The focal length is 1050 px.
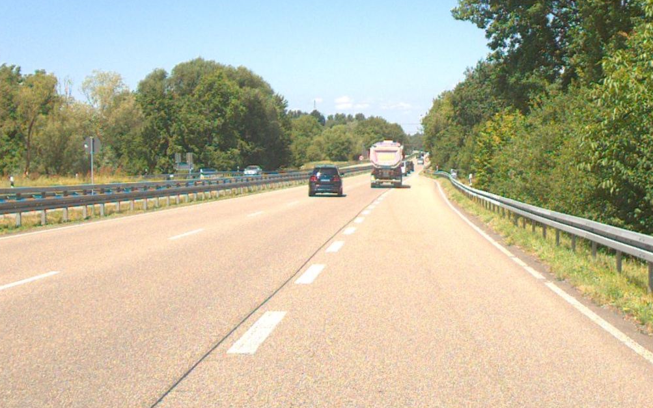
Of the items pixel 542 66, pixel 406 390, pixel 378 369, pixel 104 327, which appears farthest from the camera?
pixel 542 66

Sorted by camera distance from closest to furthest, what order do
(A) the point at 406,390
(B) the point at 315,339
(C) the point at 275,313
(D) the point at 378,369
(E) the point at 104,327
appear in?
(A) the point at 406,390, (D) the point at 378,369, (B) the point at 315,339, (E) the point at 104,327, (C) the point at 275,313

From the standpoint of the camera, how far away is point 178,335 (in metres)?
10.1

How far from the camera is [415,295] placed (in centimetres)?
1349

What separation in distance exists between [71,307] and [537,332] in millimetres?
5410

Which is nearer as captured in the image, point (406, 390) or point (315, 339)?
point (406, 390)

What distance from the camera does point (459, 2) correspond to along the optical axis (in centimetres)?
3834

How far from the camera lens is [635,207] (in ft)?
66.2

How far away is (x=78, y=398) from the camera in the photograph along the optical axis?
737 centimetres

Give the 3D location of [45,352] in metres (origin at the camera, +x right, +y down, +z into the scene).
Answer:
(-2.41, 1.21, 9.30)

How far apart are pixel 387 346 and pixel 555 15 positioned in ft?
94.8

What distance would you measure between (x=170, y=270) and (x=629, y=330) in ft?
28.3

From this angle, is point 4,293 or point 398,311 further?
point 4,293

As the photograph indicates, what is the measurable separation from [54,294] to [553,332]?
654 cm

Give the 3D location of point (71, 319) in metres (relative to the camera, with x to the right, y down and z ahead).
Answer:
(-2.65, 1.15, 11.22)

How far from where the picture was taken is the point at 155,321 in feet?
36.6

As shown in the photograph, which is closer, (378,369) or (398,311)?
(378,369)

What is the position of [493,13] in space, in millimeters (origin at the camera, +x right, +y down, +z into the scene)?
(6291, -6829, 39045)

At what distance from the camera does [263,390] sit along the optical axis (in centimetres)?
757

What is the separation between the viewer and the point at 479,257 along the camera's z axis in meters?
19.6

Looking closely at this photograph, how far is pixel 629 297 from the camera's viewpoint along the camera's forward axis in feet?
41.3

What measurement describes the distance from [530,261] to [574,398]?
11.6 meters

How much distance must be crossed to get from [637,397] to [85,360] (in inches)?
173
